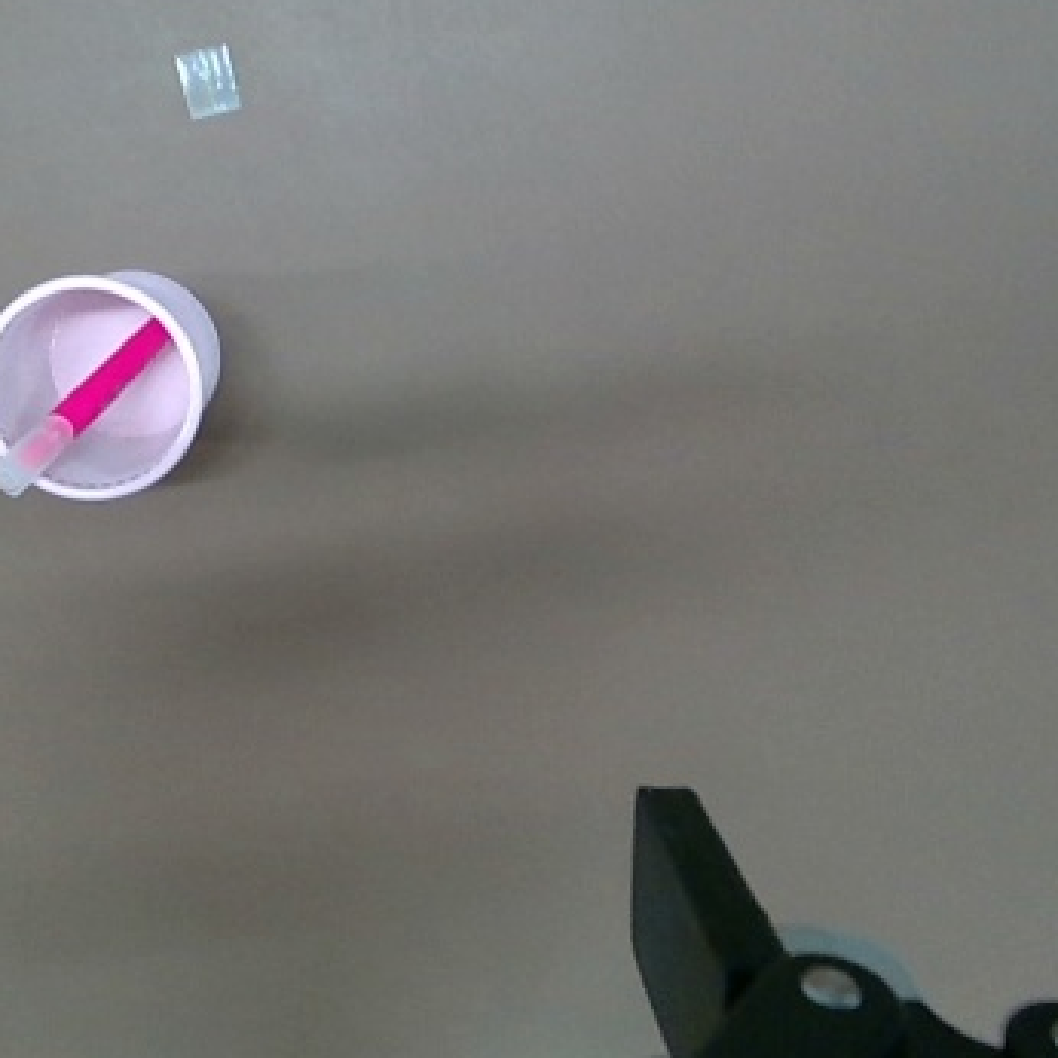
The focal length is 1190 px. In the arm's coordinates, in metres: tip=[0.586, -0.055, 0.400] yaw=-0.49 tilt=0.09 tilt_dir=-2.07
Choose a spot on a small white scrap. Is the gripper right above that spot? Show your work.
Small white scrap: at (209, 77)
Going straight down, the gripper lands at: (343, 344)
Offset right in the picture ≈ -0.059 m
Offset up in the picture ≈ 0.125 m
Picture right, in the arm's axes = (cos(yaw), sin(yaw)) = (cos(-0.49), sin(-0.49)) = (0.882, -0.471)
Picture up, in the arm's axes = (-sin(yaw), cos(yaw)) = (0.471, 0.882)
Move = offset right × picture right + offset up × picture up = -0.059 × (0.882, -0.471) + 0.125 × (0.471, 0.882) = (0.007, 0.138) m
Goal = tip + move = (0.586, -0.055) + (0.007, 0.138) = (0.593, 0.083) m
Distance to move = √(0.007² + 0.138²) = 0.138 m
Lined up (within 0.02 m)? 0.138 ≥ 0.02, so no
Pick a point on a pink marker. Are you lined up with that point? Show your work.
Pink marker: at (99, 389)
Going straight down, the gripper lands at: (343, 344)
Offset right in the picture ≈ -0.100 m
Offset up in the picture ≈ -0.004 m
Picture right, in the arm's axes = (cos(yaw), sin(yaw)) = (cos(-0.49), sin(-0.49)) = (0.882, -0.471)
Picture up, in the arm's axes = (-sin(yaw), cos(yaw)) = (0.471, 0.882)
Move = offset right × picture right + offset up × picture up = -0.100 × (0.882, -0.471) + (-0.004) × (0.471, 0.882) = (-0.090, 0.044) m
Goal = tip + move = (0.586, -0.055) + (-0.090, 0.044) = (0.496, -0.011) m
Distance to move = √((-0.090)² + 0.044²) = 0.100 m
Lined up (within 0.02 m)? 0.100 ≥ 0.02, so no
